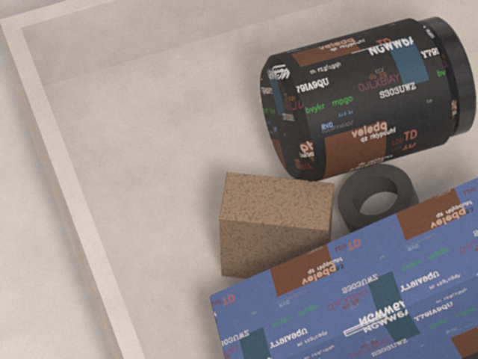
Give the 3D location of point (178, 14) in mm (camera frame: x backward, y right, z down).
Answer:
(-1215, -44, -120)

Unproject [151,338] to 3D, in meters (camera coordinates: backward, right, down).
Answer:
(-1.108, -0.058, 0.106)

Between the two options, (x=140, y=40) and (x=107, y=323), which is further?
(x=140, y=40)

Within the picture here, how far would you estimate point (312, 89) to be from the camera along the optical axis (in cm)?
105.7

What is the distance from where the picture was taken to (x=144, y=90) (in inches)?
48.14

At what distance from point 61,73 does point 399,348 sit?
14.09 inches

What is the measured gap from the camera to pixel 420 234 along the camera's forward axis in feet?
3.314

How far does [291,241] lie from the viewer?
108.3cm

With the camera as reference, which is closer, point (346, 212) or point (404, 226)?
point (404, 226)

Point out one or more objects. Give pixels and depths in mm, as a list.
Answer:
- box [271,221]: 1070 mm
- jar [367,97]: 1062 mm

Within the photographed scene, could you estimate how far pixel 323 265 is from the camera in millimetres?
1026

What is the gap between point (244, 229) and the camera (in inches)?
42.51

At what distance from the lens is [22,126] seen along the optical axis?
121.0 cm

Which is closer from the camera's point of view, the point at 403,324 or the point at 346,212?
the point at 403,324

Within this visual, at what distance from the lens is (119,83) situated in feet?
4.024

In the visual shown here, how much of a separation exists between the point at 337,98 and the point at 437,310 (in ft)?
0.509

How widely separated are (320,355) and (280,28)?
33.4cm

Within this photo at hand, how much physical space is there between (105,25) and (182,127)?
0.092 meters
